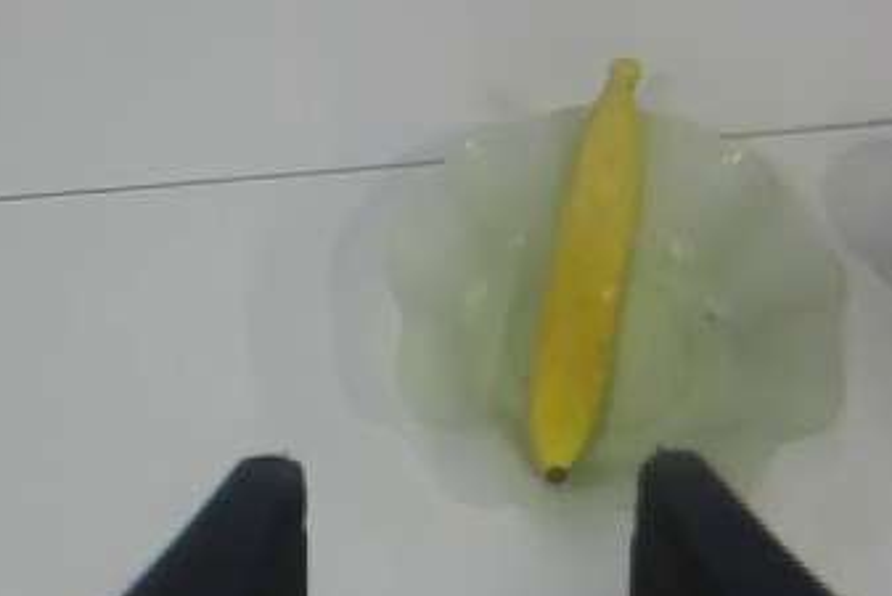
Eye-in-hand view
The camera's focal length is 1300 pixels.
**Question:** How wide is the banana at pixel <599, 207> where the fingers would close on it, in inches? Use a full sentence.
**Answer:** The span of the banana at pixel <599, 207> from edge to edge is 1.4 in.

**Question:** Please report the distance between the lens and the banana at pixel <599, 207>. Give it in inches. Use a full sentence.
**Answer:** The estimated depth of the banana at pixel <599, 207> from the camera is 24.9 in.

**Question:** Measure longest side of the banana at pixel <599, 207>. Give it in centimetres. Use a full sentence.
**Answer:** The length of the banana at pixel <599, 207> is about 19.8 cm.

